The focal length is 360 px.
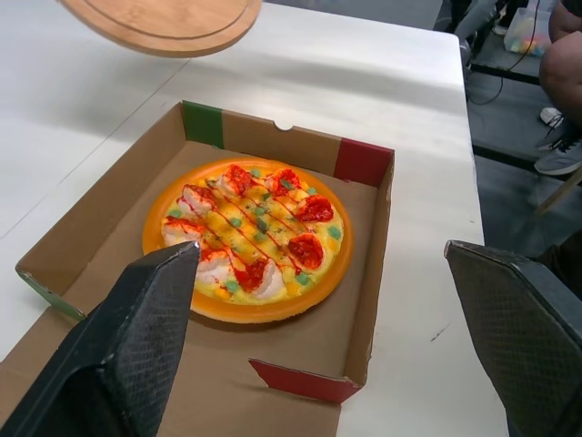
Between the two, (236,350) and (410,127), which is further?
(410,127)

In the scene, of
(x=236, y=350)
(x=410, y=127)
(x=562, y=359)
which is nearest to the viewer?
(x=562, y=359)

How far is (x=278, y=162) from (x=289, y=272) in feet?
0.414

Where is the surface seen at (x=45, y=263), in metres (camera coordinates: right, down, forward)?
(-0.167, 0.031, 0.240)

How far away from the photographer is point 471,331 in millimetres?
90

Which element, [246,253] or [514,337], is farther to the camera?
[246,253]

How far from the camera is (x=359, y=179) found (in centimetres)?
36.4

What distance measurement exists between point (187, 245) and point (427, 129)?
41.9 cm

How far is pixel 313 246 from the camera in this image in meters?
0.278

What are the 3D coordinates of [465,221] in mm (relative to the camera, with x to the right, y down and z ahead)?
(164, 4, 348)

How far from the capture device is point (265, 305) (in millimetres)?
248

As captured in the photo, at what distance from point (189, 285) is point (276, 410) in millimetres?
160

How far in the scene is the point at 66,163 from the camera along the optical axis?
352 mm

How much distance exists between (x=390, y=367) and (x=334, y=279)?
0.230ft

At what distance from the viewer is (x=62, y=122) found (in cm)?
39.6

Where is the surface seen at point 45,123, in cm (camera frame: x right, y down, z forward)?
(-27.1, -10.3, 39.3)

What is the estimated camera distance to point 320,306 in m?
0.271

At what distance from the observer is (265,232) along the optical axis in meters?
0.289

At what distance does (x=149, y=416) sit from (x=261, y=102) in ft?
1.396

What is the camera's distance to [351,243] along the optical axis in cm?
29.6

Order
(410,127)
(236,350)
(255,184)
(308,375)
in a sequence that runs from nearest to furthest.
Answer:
(308,375) → (236,350) → (255,184) → (410,127)

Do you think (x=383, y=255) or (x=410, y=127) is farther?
(x=410, y=127)

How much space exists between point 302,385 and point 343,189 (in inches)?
7.89
